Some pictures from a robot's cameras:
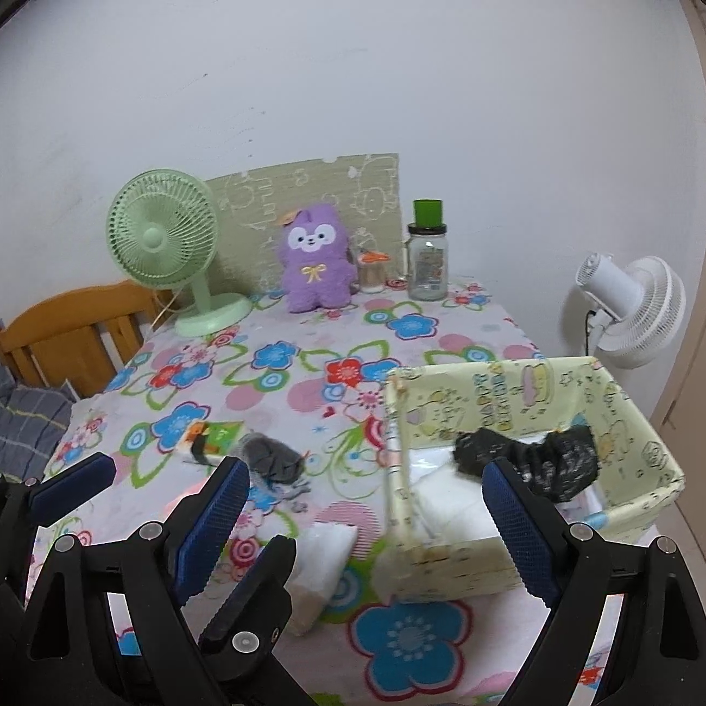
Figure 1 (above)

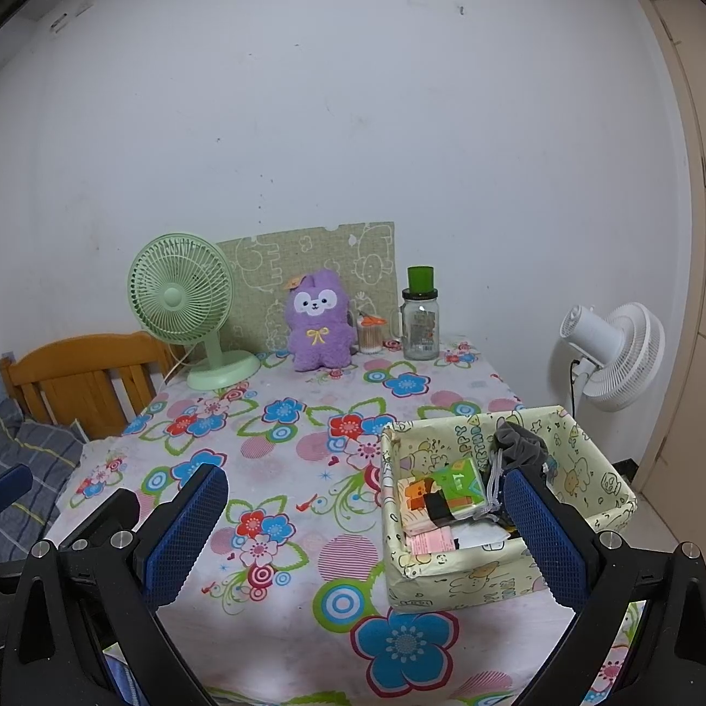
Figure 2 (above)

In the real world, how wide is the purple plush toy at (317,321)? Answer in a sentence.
I'd say 13 cm.
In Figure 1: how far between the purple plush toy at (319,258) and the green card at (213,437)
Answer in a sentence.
It's about 39 cm.
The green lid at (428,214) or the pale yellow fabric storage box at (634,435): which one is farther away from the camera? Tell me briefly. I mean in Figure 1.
The green lid, I'd say.
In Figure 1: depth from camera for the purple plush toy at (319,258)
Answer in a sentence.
I'd say 58 cm.
